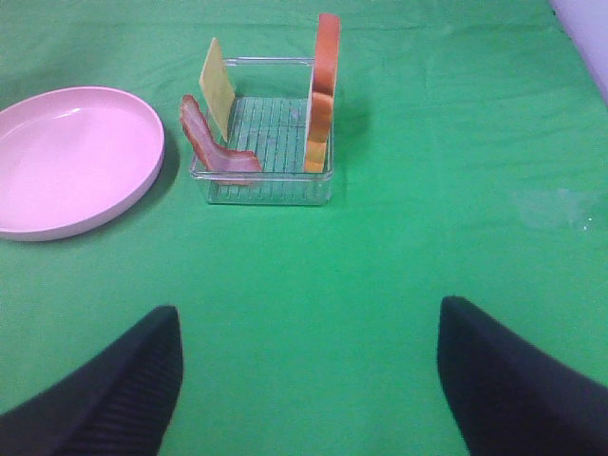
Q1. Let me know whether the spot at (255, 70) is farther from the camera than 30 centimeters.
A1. yes

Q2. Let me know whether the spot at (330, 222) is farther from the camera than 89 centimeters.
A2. no

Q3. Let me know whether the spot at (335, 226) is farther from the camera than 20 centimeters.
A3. yes

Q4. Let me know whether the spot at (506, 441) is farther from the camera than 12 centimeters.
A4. no

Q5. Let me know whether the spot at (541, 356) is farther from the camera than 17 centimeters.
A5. no

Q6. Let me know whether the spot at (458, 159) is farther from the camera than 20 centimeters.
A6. yes

